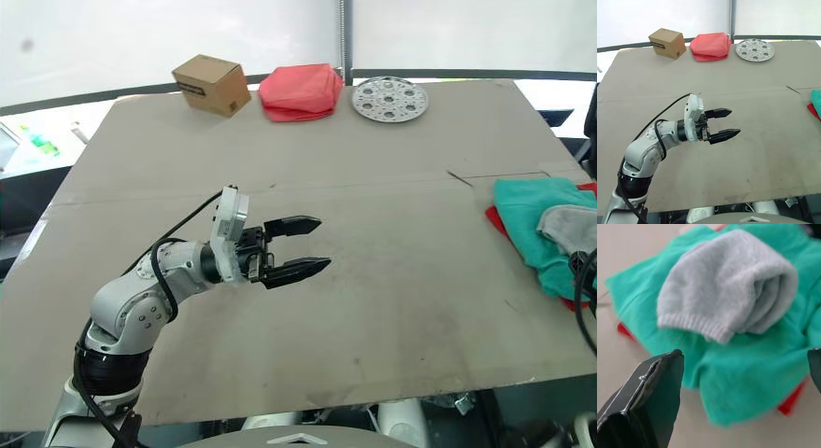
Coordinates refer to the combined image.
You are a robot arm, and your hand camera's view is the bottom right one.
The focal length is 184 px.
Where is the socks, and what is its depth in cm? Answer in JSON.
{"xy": [730, 293], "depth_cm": 13.4}
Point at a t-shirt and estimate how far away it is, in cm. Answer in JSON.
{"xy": [740, 385], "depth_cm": 12.5}
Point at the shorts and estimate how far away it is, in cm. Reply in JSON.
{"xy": [740, 364], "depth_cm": 12.7}
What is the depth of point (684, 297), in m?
0.154
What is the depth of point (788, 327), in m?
0.147
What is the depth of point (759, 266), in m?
0.125
